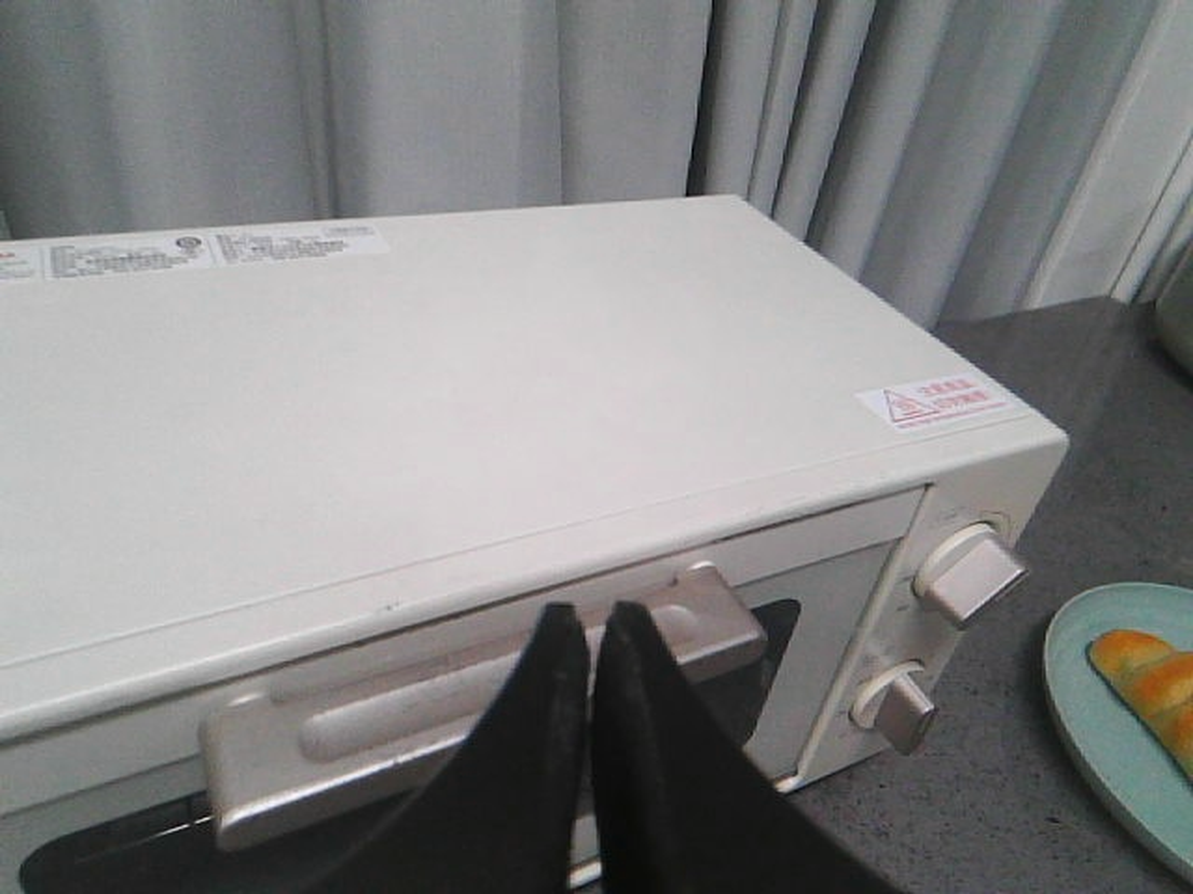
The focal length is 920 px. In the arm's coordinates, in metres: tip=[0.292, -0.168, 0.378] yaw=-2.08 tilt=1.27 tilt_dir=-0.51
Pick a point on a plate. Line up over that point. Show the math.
Plate: pixel (1128, 768)
Going straight down, the gripper lands: below the picture
Error right in the picture ≈ 0.260 m
Error up in the picture ≈ 0.169 m
Picture right, in the arm's axes = (cos(yaw), sin(yaw)) = (cos(-2.08), sin(-2.08)) = (-0.487, -0.873)
Picture up, in the arm's axes = (-sin(yaw), cos(yaw)) = (0.873, -0.487)
Move = error right × picture right + error up × picture up = 0.260 × (-0.487, -0.873) + 0.169 × (0.873, -0.487) = (0.021, -0.309) m
Target = tip + move = (0.292, -0.168) + (0.021, -0.309) = (0.313, -0.477) m
Length of the move = √(0.021² + (-0.309)²) = 0.310 m
Lined up before the move (within 0.02 m)? 0.310 ≥ 0.02, so no
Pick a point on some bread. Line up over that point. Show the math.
Bread: pixel (1149, 675)
Going straight down, the gripper lands: below the picture
Error right in the picture ≈ 0.283 m
Error up in the picture ≈ 0.211 m
Picture right, in the arm's axes = (cos(yaw), sin(yaw)) = (cos(-2.08), sin(-2.08)) = (-0.487, -0.873)
Picture up, in the arm's axes = (-sin(yaw), cos(yaw)) = (0.873, -0.487)
Move = error right × picture right + error up × picture up = 0.283 × (-0.487, -0.873) + 0.211 × (0.873, -0.487) = (0.046, -0.350) m
Target = tip + move = (0.292, -0.168) + (0.046, -0.350) = (0.338, -0.518) m
Length of the move = √(0.046² + (-0.350)²) = 0.353 m
Lined up before the move (within 0.02 m)? 0.353 ≥ 0.02, so no
